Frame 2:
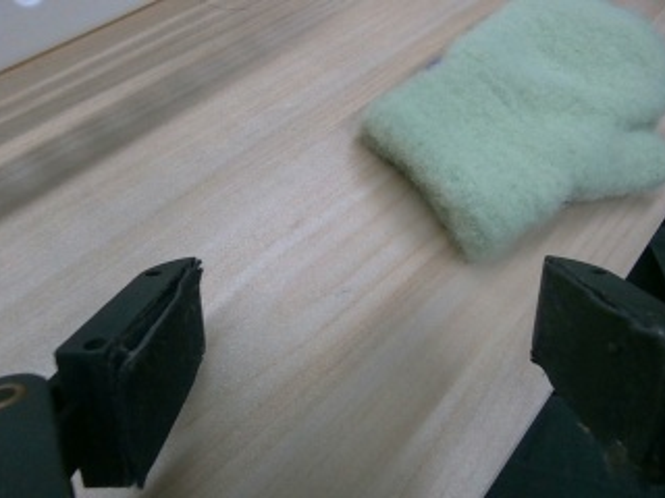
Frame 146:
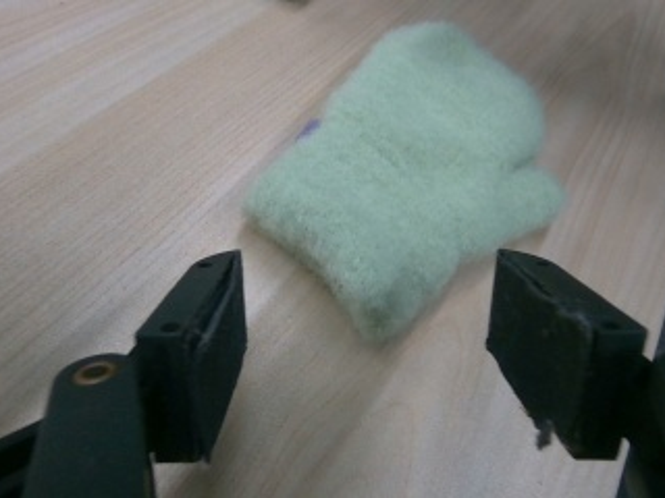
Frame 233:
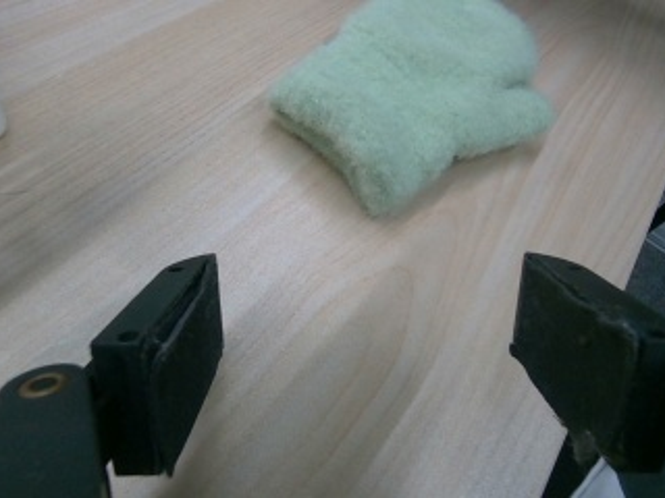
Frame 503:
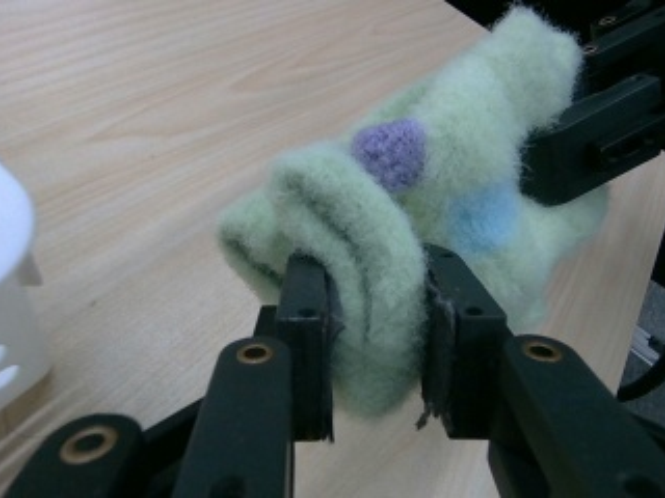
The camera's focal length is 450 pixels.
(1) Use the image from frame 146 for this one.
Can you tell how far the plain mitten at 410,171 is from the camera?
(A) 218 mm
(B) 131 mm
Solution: B
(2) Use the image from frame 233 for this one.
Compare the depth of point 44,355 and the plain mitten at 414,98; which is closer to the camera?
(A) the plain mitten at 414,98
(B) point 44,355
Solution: B
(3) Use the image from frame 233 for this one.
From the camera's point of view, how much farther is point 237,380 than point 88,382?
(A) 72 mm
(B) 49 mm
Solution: B
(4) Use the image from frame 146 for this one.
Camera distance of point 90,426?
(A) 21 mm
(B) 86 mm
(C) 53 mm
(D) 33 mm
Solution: C
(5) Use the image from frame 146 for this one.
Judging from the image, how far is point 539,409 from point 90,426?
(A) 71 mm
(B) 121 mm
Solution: A
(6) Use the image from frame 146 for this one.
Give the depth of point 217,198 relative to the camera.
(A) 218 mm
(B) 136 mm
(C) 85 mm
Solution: B
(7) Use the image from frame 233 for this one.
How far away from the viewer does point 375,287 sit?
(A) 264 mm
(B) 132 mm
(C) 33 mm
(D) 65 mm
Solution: B
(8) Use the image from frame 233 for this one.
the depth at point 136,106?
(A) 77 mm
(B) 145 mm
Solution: B
